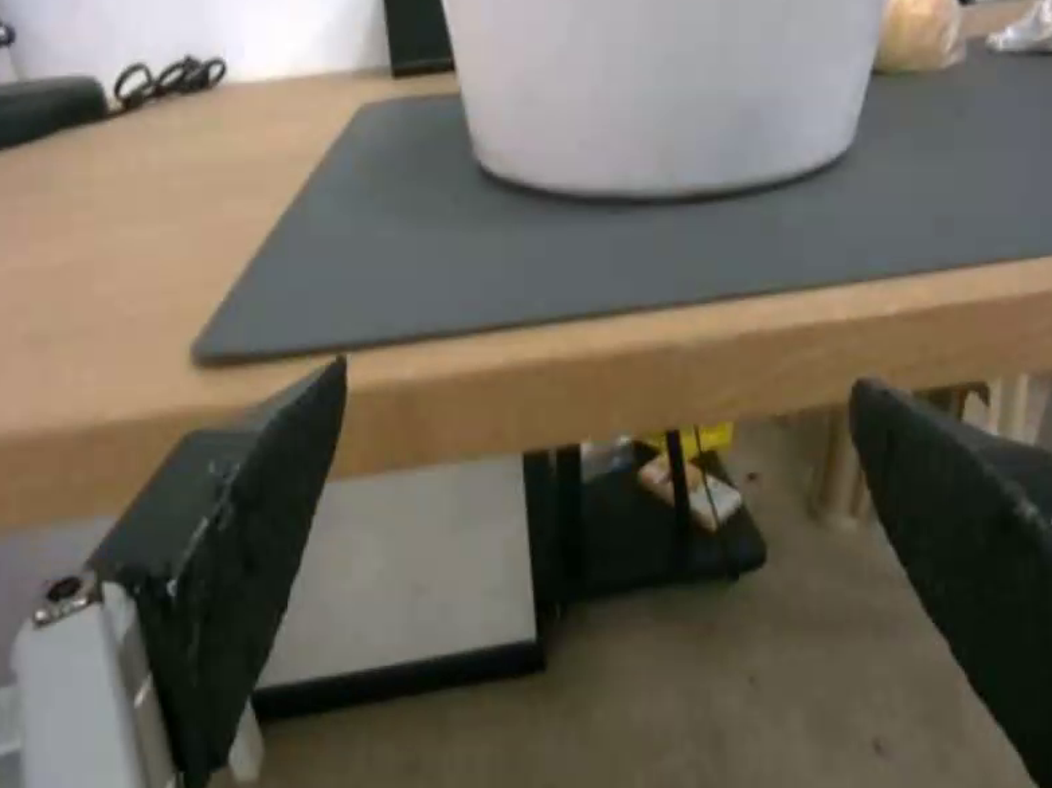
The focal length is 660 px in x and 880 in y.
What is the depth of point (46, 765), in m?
0.06
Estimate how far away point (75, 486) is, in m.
0.18
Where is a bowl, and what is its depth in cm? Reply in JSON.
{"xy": [665, 48], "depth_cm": 23.9}
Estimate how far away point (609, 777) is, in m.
0.97
